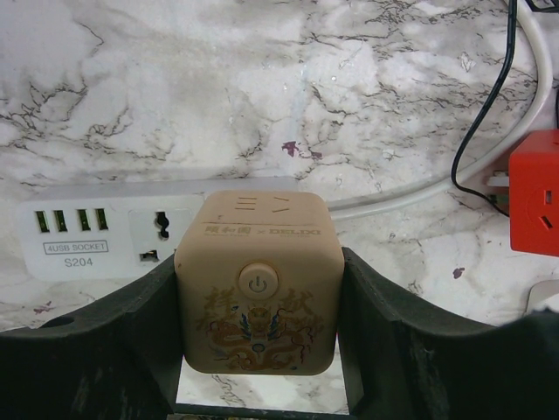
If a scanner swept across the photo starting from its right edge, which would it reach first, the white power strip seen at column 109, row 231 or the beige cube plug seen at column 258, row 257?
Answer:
the beige cube plug
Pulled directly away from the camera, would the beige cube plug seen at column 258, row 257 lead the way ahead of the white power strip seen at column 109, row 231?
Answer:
no
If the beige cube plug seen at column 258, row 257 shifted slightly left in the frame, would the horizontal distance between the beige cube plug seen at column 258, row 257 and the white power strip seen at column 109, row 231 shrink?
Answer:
yes
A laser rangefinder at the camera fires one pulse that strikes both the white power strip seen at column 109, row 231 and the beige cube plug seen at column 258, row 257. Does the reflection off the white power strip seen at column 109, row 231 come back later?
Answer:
yes
